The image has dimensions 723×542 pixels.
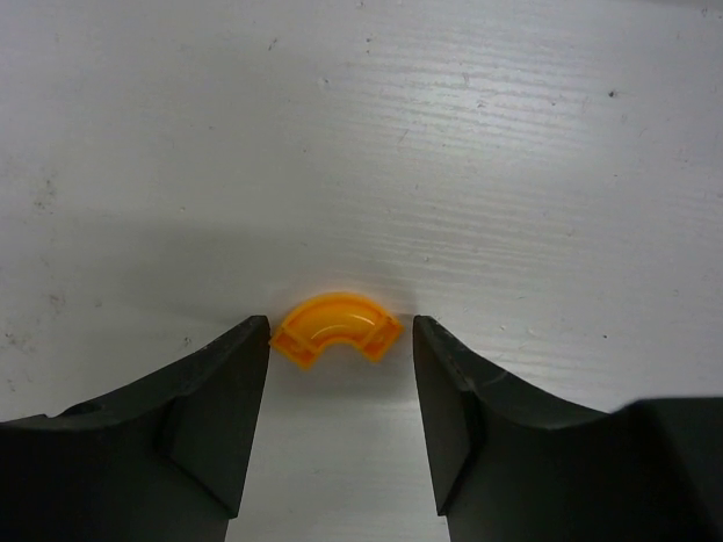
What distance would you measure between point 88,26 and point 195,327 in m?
0.10

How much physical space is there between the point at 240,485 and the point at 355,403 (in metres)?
0.05

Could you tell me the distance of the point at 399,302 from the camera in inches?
6.07

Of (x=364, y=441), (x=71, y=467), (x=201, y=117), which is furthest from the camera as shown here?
(x=364, y=441)

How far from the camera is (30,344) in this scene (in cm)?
14.8

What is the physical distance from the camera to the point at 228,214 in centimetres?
14.5

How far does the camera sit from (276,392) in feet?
0.51

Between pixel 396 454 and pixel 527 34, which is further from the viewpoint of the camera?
pixel 396 454

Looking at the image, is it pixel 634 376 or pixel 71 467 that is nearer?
pixel 71 467

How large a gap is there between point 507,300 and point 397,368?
1.77 inches

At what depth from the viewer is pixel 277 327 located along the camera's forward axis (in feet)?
0.50

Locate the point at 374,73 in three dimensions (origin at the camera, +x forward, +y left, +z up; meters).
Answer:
(0.141, -0.004, 0.061)

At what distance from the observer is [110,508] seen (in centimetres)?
6.1

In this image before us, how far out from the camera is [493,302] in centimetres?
15.6

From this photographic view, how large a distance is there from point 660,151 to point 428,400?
115 millimetres

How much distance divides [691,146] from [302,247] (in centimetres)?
13.6

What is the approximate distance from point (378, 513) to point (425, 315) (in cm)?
7.8

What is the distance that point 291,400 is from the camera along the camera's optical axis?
0.16m

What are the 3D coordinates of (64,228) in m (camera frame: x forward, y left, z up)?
(0.142, 0.094, 0.013)

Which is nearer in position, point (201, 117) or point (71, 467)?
point (71, 467)

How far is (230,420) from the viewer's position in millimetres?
107

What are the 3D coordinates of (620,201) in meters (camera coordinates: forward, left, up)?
(0.154, -0.089, 0.024)

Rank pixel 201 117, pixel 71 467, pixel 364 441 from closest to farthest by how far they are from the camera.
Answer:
pixel 71 467
pixel 201 117
pixel 364 441
